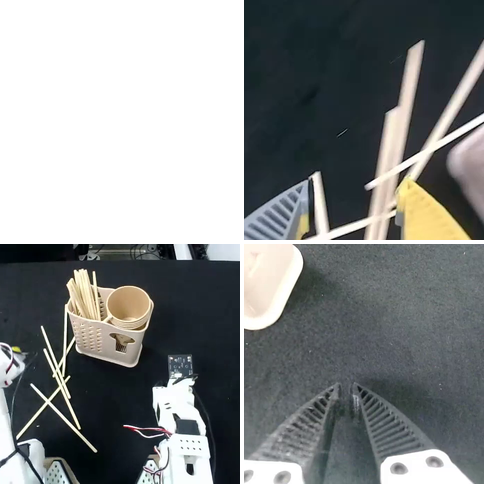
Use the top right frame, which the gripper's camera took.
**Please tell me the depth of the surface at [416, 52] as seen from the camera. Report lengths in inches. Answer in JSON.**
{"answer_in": 11.5}

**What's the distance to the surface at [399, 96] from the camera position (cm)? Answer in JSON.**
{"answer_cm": 28.1}

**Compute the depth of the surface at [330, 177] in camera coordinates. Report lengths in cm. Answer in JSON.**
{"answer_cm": 25.4}

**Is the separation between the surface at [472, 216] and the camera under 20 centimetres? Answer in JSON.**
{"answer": false}

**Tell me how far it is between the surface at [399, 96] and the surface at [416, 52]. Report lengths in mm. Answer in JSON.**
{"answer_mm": 43}

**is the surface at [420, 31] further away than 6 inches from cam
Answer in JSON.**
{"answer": true}

